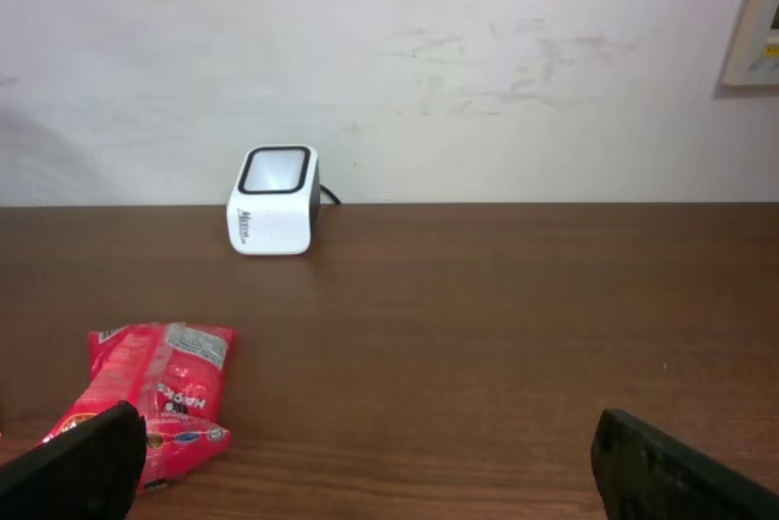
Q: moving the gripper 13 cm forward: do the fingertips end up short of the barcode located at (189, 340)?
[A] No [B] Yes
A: [B] Yes
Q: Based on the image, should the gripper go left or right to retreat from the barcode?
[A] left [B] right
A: [B] right
